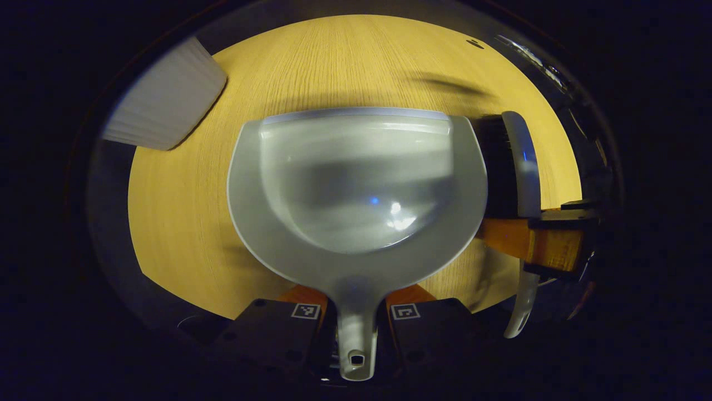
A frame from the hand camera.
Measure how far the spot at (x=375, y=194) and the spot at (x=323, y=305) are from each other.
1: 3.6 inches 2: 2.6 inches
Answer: 1: 3.6 inches
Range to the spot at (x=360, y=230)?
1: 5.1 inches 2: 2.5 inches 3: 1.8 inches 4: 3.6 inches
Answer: 1: 5.1 inches
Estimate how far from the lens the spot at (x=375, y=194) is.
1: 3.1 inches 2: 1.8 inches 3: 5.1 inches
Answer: 3: 5.1 inches
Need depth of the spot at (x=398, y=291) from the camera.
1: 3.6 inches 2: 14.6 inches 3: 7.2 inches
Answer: 1: 3.6 inches
